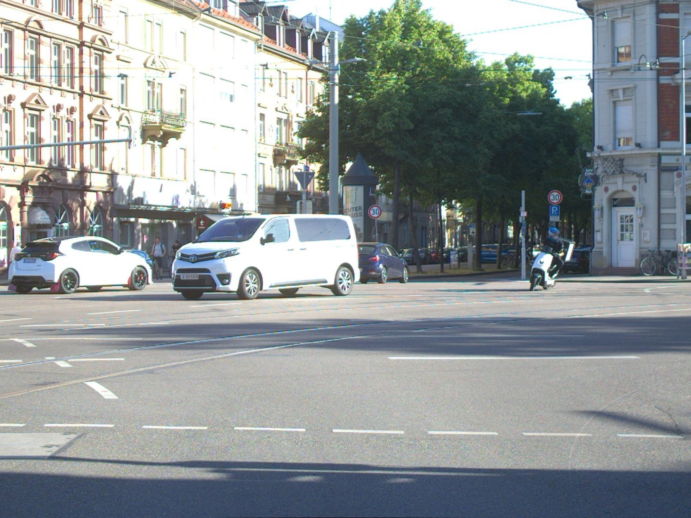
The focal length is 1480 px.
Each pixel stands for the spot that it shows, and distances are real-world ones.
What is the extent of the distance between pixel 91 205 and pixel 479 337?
55014mm

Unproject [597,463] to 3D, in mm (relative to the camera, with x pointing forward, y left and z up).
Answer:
(9678, -1646, -1328)

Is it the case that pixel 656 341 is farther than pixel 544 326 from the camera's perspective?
No

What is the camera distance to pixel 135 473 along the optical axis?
8973mm

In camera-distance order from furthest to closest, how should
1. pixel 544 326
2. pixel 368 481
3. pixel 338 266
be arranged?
pixel 338 266 → pixel 544 326 → pixel 368 481

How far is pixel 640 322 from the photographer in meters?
23.4

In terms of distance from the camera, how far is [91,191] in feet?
240

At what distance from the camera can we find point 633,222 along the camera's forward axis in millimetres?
59292

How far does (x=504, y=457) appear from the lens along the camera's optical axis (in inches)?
392

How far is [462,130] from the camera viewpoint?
6867cm

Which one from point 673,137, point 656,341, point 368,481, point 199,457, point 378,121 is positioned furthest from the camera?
point 378,121

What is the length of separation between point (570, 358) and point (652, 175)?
4186 centimetres

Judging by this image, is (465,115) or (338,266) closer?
(338,266)

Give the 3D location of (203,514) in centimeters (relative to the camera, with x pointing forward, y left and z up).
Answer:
(788, 76, -135)

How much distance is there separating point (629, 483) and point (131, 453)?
10.5ft

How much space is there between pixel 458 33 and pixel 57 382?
5849 cm

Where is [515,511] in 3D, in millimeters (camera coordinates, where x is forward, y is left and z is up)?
(8039, -923, -1362)

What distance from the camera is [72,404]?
12.3m

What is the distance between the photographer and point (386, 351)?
702 inches

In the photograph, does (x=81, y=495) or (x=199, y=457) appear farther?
(x=199, y=457)

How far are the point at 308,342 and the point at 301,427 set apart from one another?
787 centimetres

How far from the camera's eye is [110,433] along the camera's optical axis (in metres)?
10.5

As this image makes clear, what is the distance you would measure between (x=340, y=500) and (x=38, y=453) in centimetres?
224
